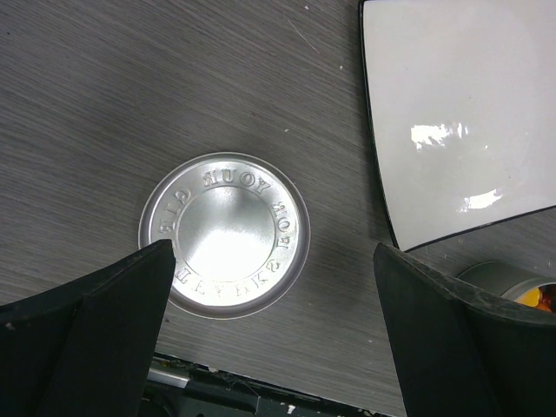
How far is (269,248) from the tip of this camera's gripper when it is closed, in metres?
0.149

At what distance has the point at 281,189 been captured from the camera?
0.291 metres

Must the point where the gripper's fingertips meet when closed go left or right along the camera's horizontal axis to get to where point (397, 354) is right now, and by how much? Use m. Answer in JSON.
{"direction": "right", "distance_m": 0.045}

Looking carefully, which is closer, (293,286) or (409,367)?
(409,367)

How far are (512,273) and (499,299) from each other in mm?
293

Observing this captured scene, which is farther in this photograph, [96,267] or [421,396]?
[96,267]

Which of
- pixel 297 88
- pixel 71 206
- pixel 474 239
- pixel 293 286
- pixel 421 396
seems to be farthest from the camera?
pixel 474 239

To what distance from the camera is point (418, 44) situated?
0.291 meters

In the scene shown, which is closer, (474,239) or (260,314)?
(260,314)

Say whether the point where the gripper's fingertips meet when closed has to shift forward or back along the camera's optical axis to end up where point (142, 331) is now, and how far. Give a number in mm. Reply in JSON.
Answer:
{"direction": "back", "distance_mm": 35}

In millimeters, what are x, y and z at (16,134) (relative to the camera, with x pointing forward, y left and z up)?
(243, 189, 55)

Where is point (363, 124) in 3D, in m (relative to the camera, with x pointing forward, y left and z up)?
(0.302, -0.076, 0.076)

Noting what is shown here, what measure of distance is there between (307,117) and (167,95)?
115 millimetres

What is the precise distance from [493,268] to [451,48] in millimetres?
216

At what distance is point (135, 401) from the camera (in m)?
0.111

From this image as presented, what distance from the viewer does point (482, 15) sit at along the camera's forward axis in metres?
0.300

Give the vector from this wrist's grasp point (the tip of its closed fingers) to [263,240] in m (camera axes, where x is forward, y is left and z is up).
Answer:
(0.145, 0.010, -0.009)

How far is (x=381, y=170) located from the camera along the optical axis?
0.294 meters

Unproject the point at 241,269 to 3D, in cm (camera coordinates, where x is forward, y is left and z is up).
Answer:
(29.4, 3.2, -5.1)

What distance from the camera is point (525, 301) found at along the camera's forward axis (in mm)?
319

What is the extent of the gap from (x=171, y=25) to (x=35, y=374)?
10.25 inches

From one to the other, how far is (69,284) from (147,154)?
187 millimetres

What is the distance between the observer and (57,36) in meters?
0.241

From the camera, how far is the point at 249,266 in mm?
295

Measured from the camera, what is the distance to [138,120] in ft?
0.853

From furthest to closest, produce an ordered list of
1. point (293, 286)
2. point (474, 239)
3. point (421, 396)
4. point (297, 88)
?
1. point (474, 239)
2. point (293, 286)
3. point (297, 88)
4. point (421, 396)

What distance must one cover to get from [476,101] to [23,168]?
38.4 centimetres
